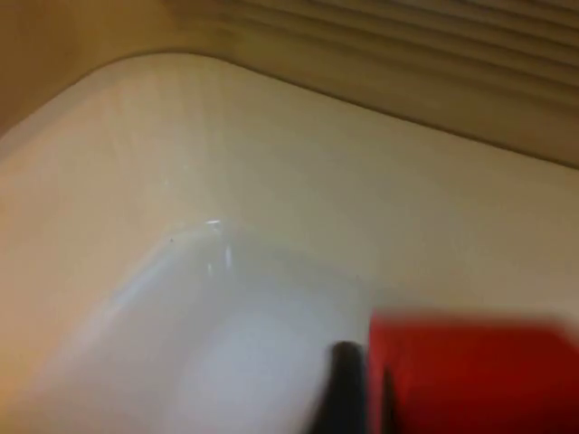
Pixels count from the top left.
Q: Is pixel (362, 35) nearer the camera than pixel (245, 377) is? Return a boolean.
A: True
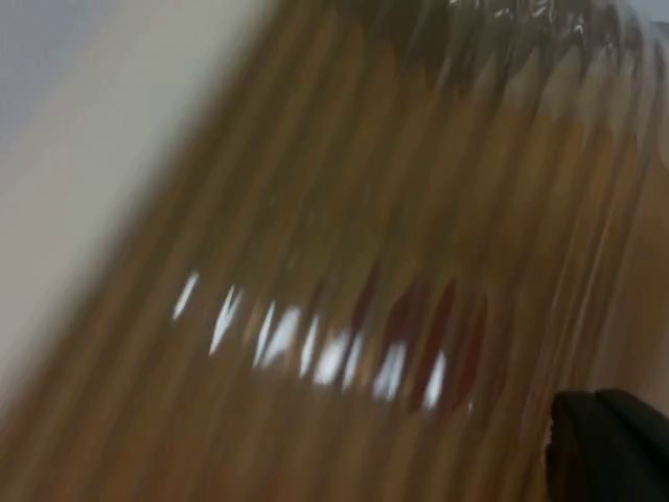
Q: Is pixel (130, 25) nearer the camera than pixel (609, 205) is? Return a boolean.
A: False
